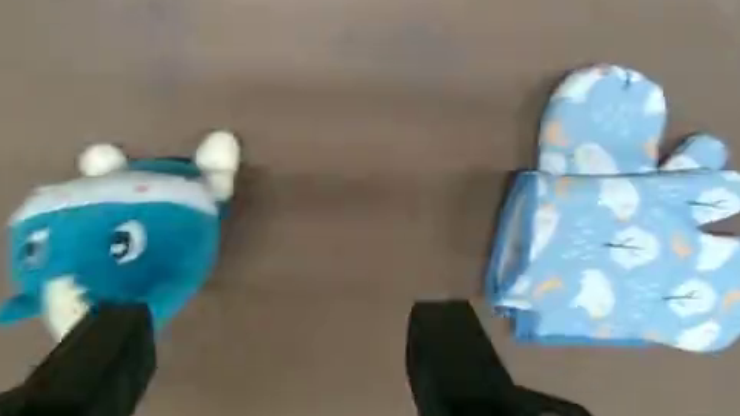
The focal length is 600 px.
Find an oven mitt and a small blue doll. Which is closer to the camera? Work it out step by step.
Oven mitt: pixel (604, 258), depth ≈ 51.9 cm
Small blue doll: pixel (126, 232), depth ≈ 36.6 cm
Comparison: 36.6 < 51.9
Answer: small blue doll
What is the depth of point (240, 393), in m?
0.579
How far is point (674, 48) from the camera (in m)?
0.522
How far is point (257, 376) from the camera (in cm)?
57.5
